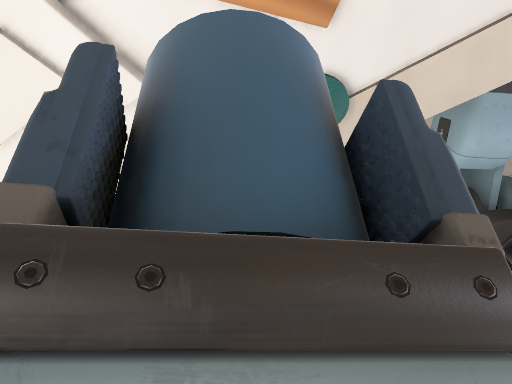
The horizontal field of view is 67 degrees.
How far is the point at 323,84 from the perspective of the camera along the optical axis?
5.35 inches

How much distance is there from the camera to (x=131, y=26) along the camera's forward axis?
417mm

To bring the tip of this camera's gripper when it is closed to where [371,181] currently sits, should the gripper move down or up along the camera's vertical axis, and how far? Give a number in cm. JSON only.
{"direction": "down", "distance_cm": 2.4}

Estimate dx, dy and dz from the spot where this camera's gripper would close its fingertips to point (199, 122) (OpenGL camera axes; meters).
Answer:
(-0.011, -0.009, 0.027)

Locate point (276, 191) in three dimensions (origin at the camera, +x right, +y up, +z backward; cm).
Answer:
(0.5, 0.0, -8.8)

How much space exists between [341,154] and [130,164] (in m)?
0.061

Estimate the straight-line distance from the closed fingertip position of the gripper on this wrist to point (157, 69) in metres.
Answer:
0.033

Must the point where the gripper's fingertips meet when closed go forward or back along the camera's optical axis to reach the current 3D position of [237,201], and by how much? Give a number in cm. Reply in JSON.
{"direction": "back", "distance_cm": 4.4}

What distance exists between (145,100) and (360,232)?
0.254 feet

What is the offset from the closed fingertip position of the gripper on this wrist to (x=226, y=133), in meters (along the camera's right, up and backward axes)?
(-0.004, -0.013, 0.031)

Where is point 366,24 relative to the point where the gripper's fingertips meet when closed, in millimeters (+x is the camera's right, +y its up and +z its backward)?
(126, 158, -298)

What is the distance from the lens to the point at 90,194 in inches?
3.51

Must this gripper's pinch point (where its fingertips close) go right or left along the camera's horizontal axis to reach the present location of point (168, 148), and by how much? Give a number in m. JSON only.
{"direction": "left", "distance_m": 0.019}

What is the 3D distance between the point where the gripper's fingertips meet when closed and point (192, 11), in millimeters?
328

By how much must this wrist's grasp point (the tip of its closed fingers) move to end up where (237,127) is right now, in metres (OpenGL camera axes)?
(-0.001, -0.011, 0.030)

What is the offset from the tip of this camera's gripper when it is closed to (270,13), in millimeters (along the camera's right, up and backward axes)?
(19, 159, -275)

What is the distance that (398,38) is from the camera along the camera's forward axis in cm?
44.3

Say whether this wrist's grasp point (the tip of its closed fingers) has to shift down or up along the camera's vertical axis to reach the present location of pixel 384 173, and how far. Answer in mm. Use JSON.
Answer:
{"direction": "down", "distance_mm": 22}

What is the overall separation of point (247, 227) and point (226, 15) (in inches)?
3.35

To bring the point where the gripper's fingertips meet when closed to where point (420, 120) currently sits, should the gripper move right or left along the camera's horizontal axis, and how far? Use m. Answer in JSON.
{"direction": "right", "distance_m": 0.050}
